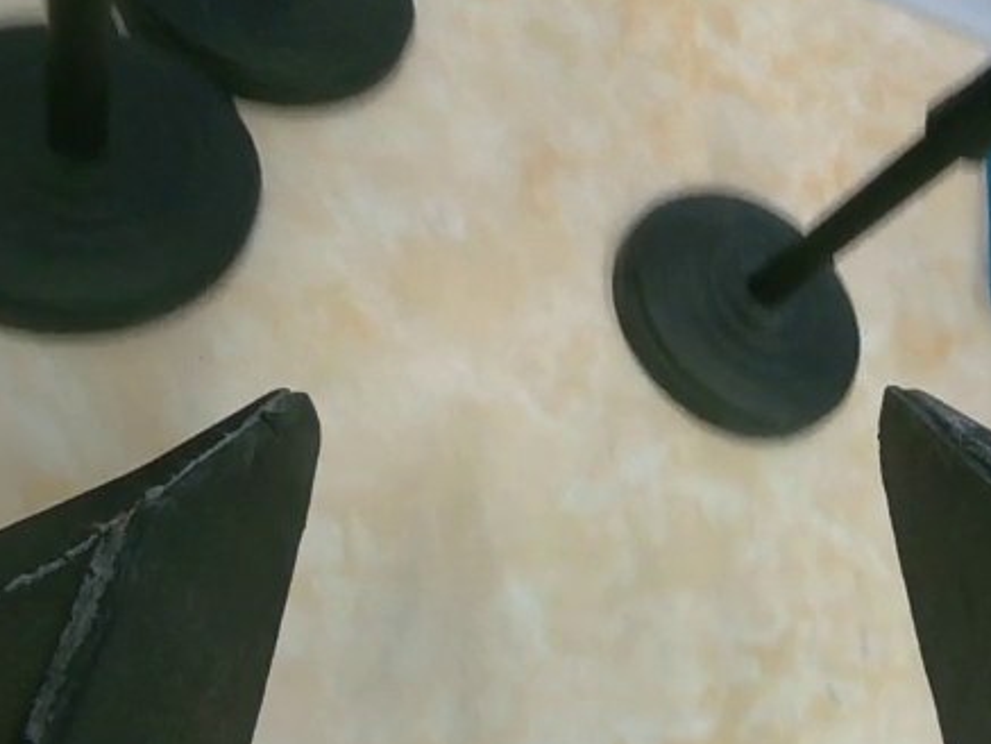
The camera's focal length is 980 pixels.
How far should the hand move laterally to line up with the stand at pixel (55,164)? left 161 mm
What forward distance along the gripper's pointing direction separates the fingertips from the stand at pixel (55,164)? 132 mm
